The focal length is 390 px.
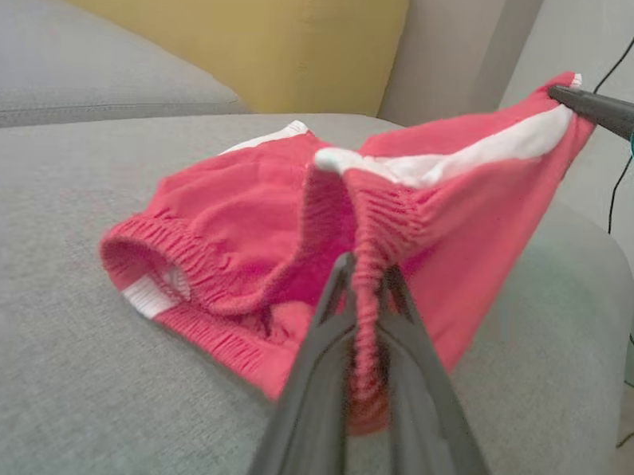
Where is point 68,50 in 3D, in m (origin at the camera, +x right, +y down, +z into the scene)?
(-0.350, -0.265, 0.582)

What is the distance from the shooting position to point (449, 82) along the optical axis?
0.81 m

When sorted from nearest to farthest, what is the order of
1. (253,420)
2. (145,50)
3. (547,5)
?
1. (253,420)
2. (145,50)
3. (547,5)

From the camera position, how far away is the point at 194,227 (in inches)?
7.04

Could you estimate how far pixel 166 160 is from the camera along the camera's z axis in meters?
0.31

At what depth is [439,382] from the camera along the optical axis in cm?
6.5

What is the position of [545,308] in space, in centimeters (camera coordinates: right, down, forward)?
(17.5, 5.5, 27.9)

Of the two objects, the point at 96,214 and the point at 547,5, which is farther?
the point at 547,5

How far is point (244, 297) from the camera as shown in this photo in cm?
16.9

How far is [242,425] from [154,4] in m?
0.99

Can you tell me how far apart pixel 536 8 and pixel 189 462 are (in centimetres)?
103.5

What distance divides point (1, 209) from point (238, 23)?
0.64m

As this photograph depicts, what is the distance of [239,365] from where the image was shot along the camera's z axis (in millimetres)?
153

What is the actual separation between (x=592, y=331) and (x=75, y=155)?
15.91 inches

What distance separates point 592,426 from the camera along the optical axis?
0.21 metres

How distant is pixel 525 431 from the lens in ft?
0.62

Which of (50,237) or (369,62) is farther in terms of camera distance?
(369,62)

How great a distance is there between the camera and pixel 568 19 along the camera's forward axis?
783mm

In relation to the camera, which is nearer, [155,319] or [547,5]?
[155,319]

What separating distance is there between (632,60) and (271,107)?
759 mm

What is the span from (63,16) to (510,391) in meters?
0.96

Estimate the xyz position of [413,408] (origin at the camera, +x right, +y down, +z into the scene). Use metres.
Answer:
(0.016, 0.028, 0.062)

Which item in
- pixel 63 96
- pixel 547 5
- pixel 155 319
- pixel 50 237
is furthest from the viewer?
pixel 547 5
